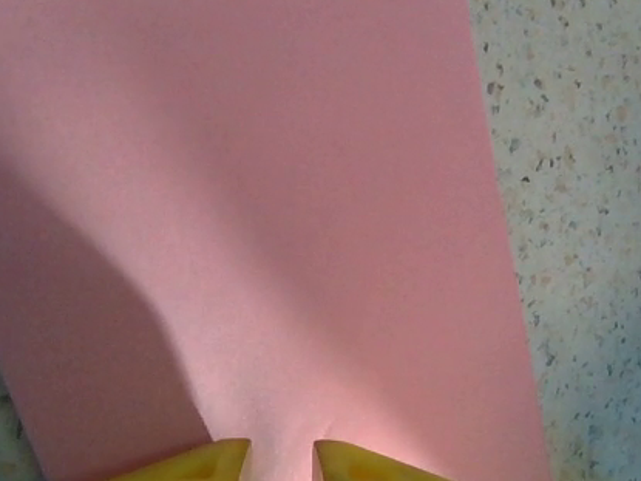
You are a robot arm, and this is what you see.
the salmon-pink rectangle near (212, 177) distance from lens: 0.09 m
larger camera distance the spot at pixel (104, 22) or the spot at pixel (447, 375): the spot at pixel (447, 375)
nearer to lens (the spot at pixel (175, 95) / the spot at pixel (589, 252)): the spot at pixel (175, 95)
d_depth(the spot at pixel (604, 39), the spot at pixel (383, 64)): 0.04 m
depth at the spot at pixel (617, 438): 0.16 m
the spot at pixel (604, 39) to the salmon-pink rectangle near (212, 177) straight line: 0.11 m
